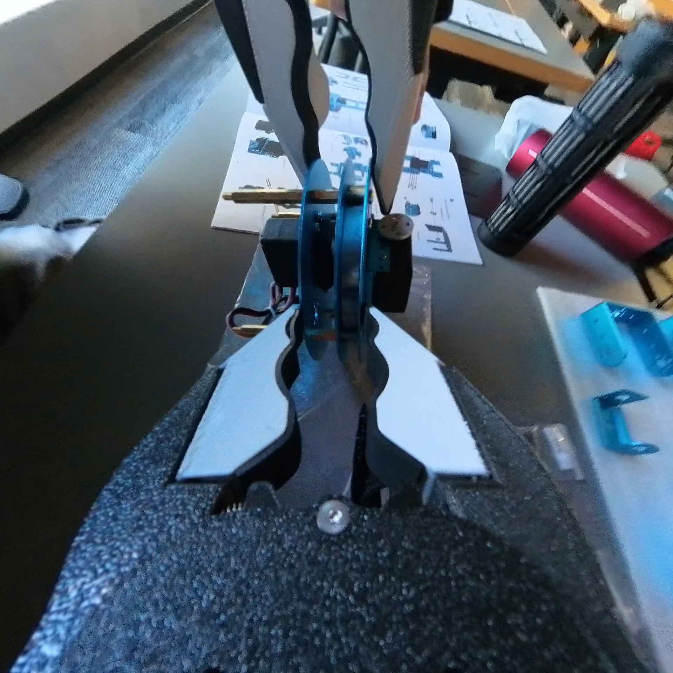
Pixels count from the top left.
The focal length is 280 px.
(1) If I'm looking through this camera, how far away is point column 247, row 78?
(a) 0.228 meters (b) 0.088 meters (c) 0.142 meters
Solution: (c)
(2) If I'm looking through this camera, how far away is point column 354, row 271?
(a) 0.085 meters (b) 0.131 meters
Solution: (b)
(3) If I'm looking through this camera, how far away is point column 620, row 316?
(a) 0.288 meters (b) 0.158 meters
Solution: (a)
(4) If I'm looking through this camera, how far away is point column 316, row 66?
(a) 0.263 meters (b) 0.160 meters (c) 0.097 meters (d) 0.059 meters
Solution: (b)
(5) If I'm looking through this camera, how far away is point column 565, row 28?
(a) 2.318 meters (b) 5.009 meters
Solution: (a)
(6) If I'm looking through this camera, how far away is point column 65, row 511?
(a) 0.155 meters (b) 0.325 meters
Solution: (a)
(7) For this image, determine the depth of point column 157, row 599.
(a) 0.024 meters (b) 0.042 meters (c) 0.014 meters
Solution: (b)
